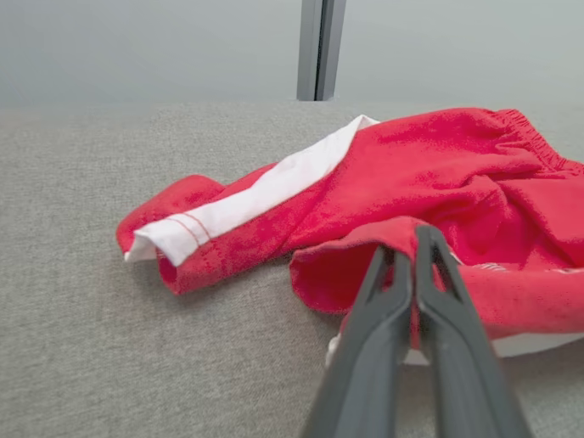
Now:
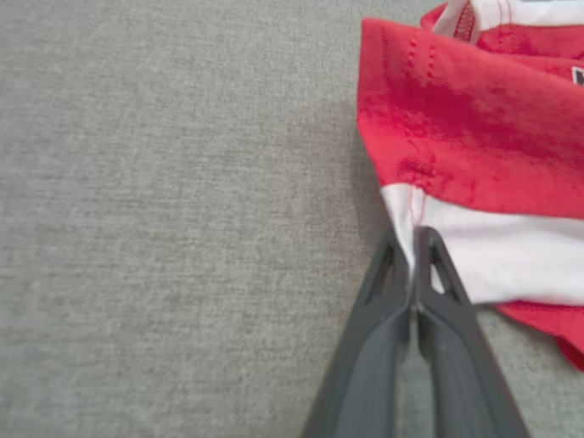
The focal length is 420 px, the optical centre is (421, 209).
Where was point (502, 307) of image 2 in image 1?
out of view
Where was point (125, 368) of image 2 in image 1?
out of view
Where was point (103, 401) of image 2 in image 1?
out of view
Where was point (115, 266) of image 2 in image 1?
out of view
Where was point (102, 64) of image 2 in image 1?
out of view
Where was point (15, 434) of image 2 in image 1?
out of view
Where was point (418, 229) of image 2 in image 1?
on the gripper
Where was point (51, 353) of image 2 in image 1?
out of view
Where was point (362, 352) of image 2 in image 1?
on the gripper
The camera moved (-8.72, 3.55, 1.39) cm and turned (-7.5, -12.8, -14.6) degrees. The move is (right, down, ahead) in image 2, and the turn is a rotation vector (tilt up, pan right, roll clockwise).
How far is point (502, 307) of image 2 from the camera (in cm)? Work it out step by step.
Match in image 1: out of view, so can't triangulate
Estimated depth ≈ 11.5 cm
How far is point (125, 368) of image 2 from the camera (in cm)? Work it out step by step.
Match in image 1: out of view, so can't triangulate
Estimated depth ≈ 8.3 cm
